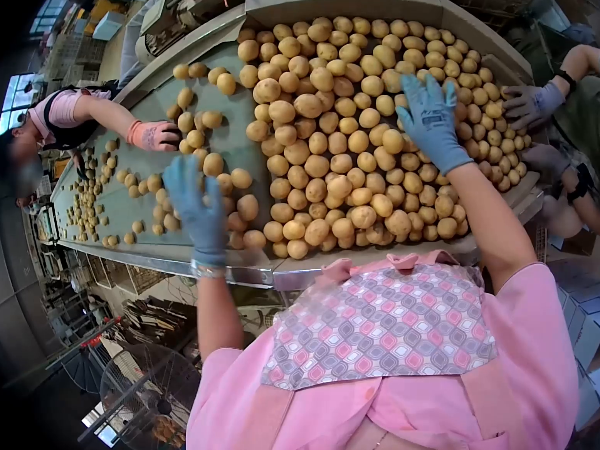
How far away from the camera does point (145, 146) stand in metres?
0.469

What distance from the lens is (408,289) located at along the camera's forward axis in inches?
9.76

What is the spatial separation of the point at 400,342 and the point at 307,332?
0.333ft

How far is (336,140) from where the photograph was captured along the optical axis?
1.397ft

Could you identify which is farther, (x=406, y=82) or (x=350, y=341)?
(x=406, y=82)

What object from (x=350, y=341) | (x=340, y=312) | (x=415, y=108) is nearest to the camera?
(x=350, y=341)

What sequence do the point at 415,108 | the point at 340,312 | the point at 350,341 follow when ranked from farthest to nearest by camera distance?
the point at 415,108 > the point at 340,312 > the point at 350,341

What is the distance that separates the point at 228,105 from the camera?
0.436 meters

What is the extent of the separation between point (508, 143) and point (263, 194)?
59.8 centimetres

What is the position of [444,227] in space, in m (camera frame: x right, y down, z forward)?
(0.287, 0.004, 0.408)

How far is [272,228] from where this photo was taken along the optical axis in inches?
18.28

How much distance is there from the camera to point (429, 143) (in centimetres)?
33.9

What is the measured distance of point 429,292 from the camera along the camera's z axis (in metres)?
0.228

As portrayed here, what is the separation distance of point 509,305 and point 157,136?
70.6cm

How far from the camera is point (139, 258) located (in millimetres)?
636

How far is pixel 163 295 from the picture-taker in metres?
2.277

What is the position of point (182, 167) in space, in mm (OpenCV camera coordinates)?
(-209, -100, 372)

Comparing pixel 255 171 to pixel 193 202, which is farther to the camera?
pixel 255 171

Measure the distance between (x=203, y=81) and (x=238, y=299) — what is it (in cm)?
87.7

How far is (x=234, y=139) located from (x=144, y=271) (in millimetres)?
1207

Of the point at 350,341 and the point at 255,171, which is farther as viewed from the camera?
the point at 255,171

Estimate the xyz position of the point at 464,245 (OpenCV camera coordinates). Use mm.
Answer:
(347, 42, 414)

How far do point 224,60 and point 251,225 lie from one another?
1.243 ft
